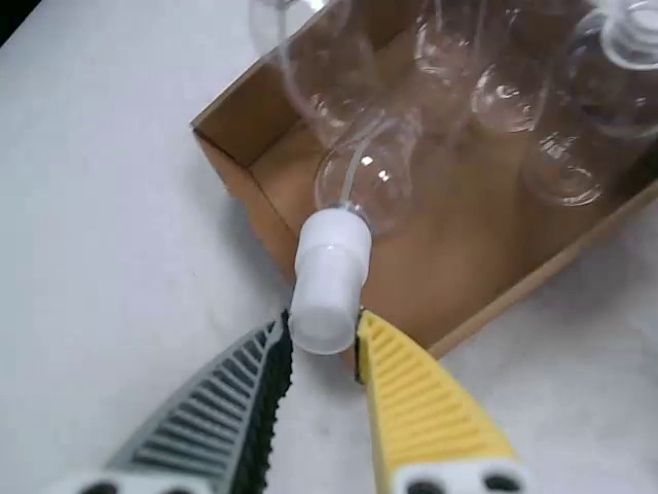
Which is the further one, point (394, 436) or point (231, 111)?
point (231, 111)

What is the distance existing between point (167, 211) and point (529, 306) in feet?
0.60

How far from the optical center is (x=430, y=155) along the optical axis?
215 mm

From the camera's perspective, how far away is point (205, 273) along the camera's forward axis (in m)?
0.24

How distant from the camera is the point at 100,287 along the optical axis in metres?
0.25

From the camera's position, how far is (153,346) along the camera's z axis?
24.1 cm

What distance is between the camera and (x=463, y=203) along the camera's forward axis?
210mm

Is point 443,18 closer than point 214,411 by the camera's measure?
No

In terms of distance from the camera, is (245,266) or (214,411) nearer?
(214,411)

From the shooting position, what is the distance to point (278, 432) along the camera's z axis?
220 millimetres

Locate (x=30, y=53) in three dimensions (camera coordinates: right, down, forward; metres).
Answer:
(-0.174, -0.113, 0.280)

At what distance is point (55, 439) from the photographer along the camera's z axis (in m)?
0.25

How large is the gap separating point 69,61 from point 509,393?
11.51 inches

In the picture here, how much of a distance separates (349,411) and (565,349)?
0.10 metres

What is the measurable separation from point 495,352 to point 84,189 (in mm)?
227

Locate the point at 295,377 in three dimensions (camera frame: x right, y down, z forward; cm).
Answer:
(-1.2, 6.4, 22.1)

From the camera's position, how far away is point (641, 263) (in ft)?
0.63

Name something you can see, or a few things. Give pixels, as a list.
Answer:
- clear bottle (362, 185)
